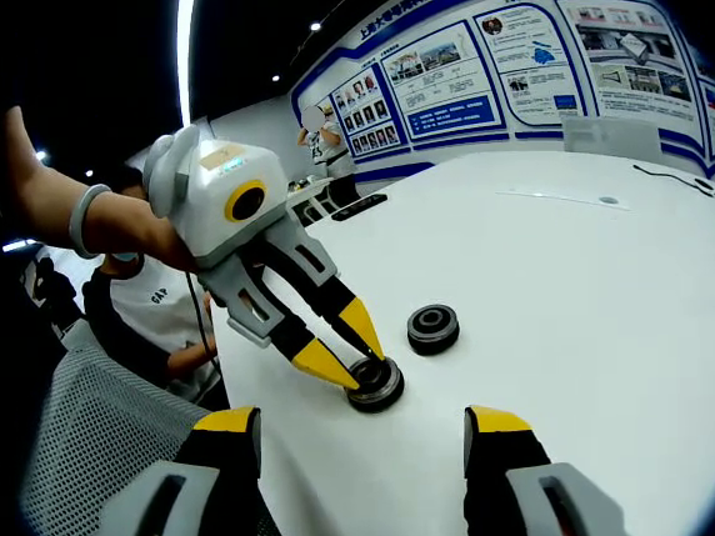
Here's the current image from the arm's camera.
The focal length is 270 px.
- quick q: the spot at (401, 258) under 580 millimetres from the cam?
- Yep.
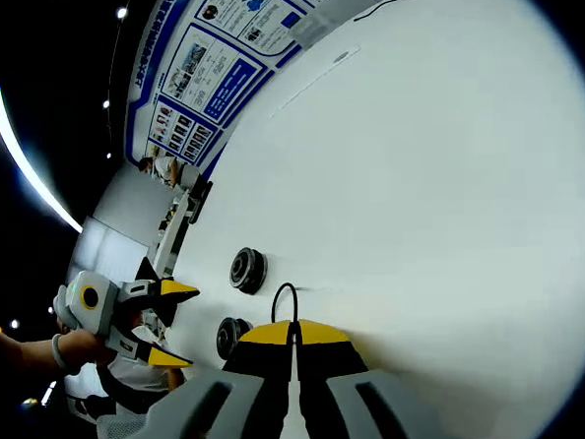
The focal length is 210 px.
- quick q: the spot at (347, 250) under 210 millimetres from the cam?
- Yep.
